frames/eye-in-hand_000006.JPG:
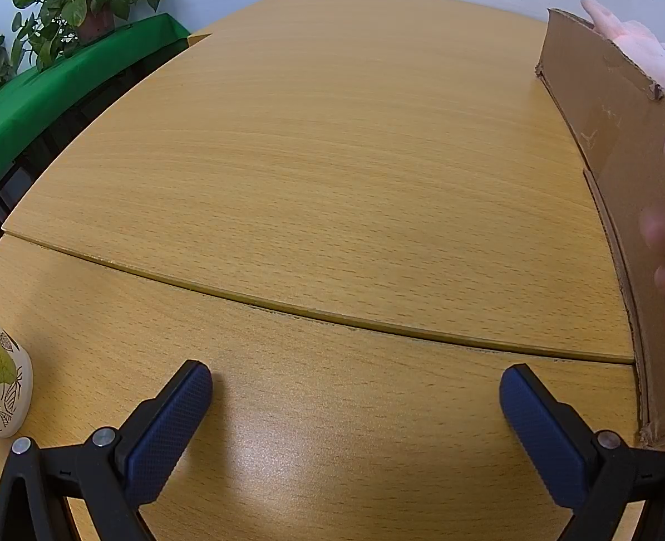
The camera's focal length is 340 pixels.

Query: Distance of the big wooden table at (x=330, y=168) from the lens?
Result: 0.167 metres
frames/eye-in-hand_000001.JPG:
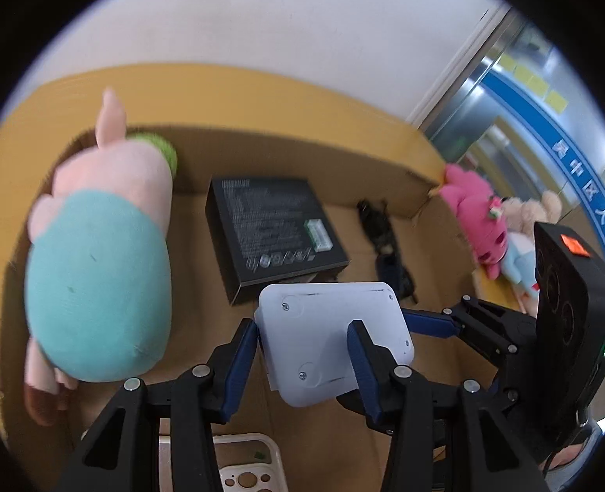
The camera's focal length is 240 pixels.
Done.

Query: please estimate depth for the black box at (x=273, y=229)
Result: 0.186 metres
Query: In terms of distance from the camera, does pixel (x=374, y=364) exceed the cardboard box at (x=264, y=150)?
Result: no
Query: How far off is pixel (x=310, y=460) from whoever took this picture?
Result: 0.135 metres
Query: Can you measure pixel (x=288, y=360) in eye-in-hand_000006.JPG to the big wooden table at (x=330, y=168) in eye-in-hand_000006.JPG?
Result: 0.099 metres
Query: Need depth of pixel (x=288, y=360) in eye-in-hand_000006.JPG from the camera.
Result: 0.112 metres
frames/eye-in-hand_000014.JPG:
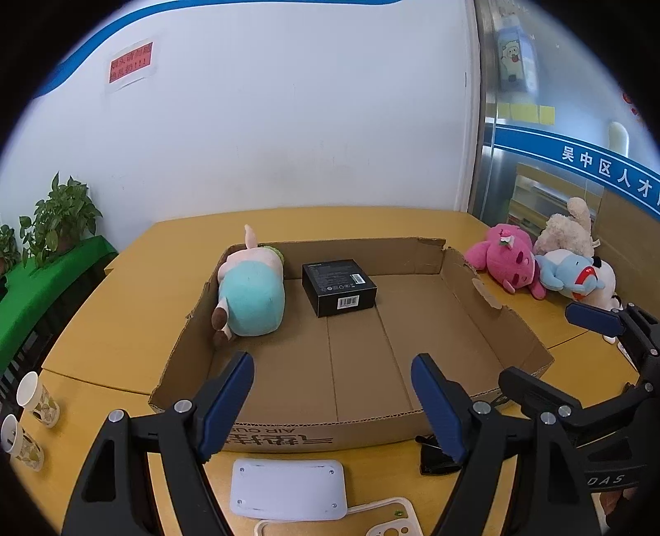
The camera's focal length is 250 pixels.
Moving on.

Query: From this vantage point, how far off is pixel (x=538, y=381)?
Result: 0.088 metres
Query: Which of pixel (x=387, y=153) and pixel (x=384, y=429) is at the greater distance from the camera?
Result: pixel (x=387, y=153)
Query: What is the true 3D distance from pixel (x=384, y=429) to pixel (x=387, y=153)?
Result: 0.925 metres
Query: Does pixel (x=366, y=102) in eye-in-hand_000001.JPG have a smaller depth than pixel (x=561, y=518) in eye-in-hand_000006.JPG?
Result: no
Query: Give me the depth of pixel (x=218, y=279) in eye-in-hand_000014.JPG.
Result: 0.355 metres
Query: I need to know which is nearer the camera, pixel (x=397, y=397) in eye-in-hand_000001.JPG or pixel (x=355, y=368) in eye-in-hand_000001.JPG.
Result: pixel (x=397, y=397) in eye-in-hand_000001.JPG
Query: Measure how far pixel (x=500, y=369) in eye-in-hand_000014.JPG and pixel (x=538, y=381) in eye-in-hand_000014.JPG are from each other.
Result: 0.278 metres
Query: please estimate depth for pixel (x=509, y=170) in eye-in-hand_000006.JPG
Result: 0.167 metres
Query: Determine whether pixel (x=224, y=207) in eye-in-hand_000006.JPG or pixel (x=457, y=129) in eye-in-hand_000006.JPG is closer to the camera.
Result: pixel (x=224, y=207) in eye-in-hand_000006.JPG
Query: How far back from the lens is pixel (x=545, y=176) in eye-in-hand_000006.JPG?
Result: 0.164 metres
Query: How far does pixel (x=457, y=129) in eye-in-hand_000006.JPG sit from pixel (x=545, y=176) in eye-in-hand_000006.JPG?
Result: 0.060 metres
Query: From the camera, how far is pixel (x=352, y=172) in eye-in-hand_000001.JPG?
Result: 0.264 metres
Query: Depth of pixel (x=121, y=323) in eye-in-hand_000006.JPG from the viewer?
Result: 0.121 metres
